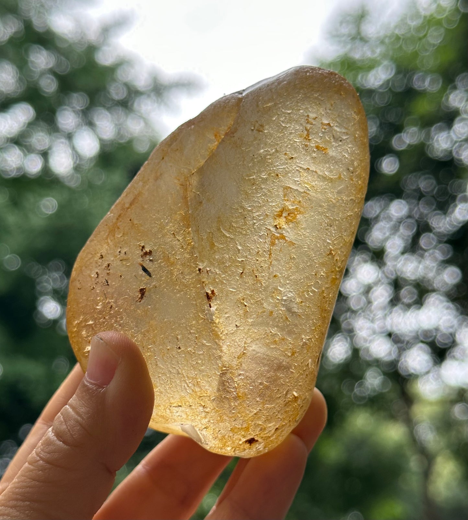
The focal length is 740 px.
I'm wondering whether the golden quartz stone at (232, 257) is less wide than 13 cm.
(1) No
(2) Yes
2

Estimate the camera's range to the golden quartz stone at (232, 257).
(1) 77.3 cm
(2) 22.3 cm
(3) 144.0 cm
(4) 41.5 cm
2

